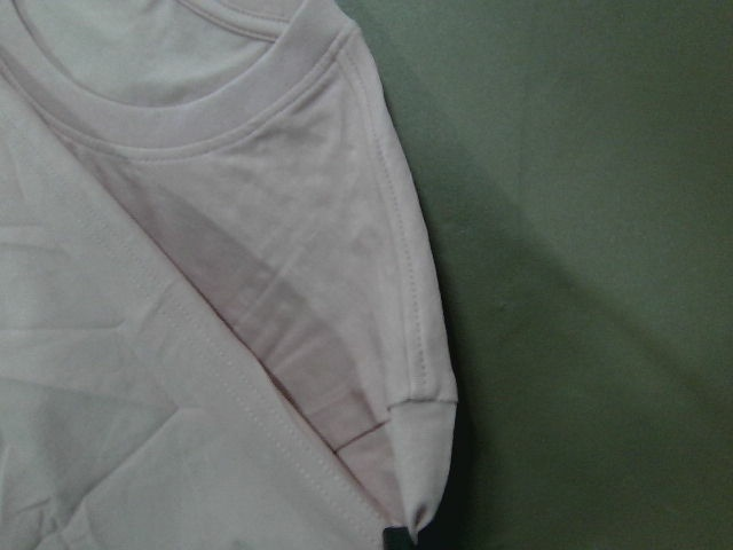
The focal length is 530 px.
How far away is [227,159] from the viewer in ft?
0.670

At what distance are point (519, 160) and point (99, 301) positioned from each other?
0.172 m

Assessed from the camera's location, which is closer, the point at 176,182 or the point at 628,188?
the point at 628,188

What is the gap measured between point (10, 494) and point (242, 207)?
153 mm

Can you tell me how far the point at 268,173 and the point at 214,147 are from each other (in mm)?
24

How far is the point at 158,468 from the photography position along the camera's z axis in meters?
0.209

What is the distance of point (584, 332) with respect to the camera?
0.615ft

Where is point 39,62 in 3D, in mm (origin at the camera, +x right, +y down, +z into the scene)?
(-135, -87, 216)

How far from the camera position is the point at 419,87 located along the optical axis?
0.638 ft

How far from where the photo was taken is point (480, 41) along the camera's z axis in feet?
0.626

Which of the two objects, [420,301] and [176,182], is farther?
[176,182]

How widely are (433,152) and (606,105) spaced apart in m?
0.062

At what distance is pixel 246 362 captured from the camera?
0.645ft

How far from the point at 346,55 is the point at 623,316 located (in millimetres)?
138

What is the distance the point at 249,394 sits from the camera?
190 millimetres

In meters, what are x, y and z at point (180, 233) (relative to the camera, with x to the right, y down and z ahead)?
(-0.074, -0.016, 0.208)

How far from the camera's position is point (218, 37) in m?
0.204

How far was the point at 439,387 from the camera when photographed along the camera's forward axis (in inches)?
6.69

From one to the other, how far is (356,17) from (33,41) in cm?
13.5

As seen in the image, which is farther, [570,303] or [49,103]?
[49,103]

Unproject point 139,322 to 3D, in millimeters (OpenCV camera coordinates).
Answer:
(-90, 19, 208)
